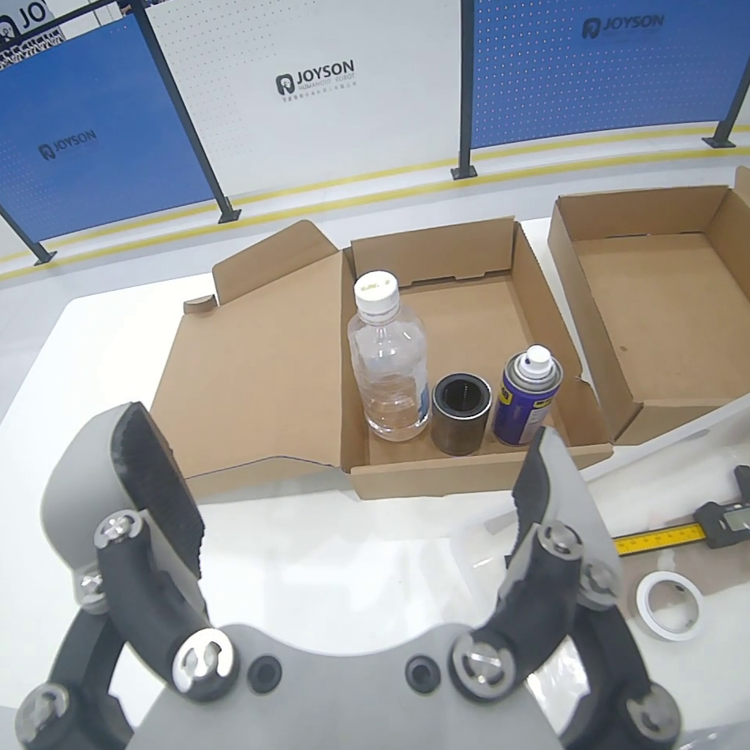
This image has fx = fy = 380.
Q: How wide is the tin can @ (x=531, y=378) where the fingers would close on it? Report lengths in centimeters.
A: 4.0 cm
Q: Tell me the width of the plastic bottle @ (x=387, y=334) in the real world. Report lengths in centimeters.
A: 6.1 cm
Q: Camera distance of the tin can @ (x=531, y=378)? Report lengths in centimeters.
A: 29.0 cm
